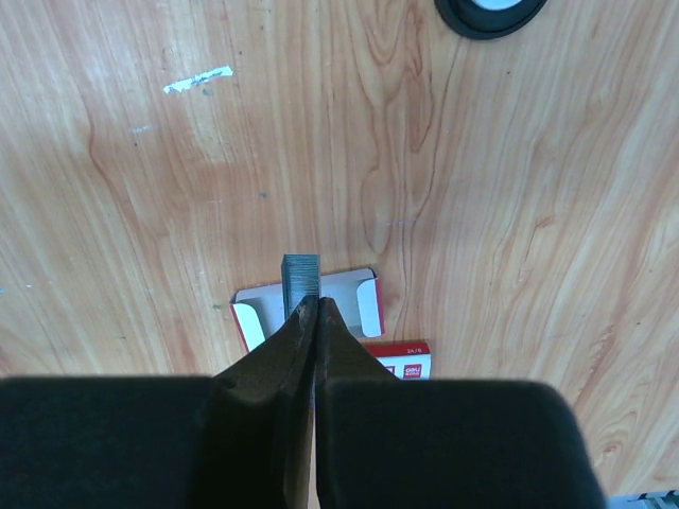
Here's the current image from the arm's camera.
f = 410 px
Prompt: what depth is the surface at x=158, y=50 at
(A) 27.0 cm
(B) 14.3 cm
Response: B

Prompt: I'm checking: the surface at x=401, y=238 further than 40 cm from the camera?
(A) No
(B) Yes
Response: A

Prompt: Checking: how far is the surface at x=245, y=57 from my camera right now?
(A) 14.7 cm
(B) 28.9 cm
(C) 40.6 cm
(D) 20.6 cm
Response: A

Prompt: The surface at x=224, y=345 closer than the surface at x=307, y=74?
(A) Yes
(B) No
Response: B

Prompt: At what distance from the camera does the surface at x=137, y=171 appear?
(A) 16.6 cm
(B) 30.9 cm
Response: A

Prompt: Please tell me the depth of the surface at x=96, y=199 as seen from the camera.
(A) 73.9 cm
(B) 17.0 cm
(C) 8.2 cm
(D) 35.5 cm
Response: B

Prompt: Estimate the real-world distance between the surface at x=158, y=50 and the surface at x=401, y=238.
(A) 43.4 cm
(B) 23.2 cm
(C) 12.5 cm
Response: C

